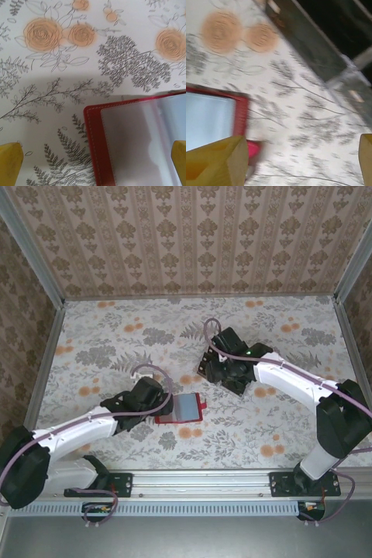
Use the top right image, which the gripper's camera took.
**Question:** How far away is the credit cards near (x=344, y=3) from the hand's fingertips?
A. 0.157 meters
B. 0.023 meters
C. 0.083 meters
D. 0.044 meters
**Answer:** C. 0.083 meters

